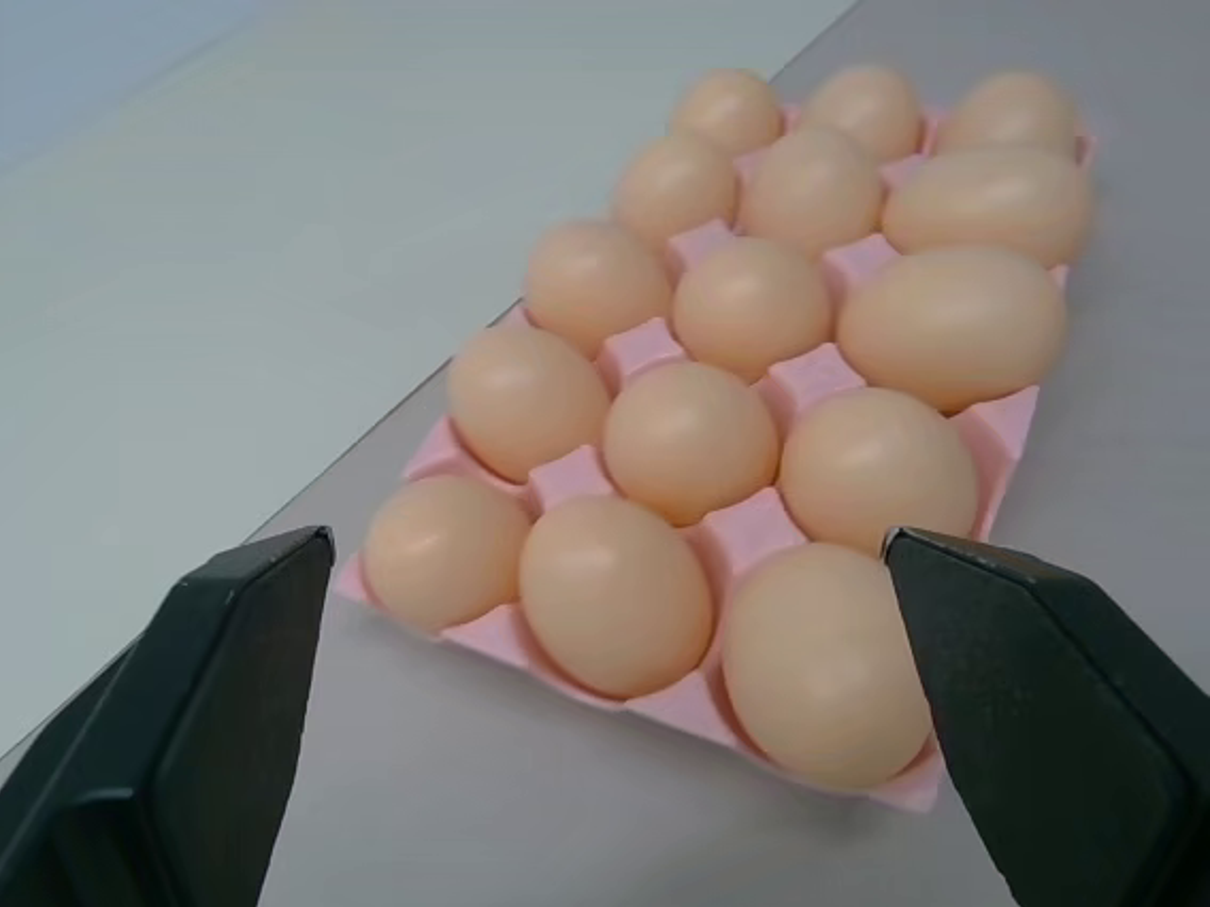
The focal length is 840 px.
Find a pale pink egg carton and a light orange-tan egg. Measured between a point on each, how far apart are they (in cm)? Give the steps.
Pale pink egg carton: at (748, 531), depth ≈ 18.2 cm
Light orange-tan egg: at (876, 463), depth ≈ 17.2 cm
Offset in the image plane ≈ 2.8 cm
Depth offset = 18.2 - 17.2 = 1.0 cm
Distance = sqrt(offset in the image plane^2 + depth offset^2) = sqrt(2.8^2 + 1.0^2) = 3.0 cm
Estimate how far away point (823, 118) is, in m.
0.265
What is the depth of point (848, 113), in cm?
26.0
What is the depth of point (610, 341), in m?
0.228
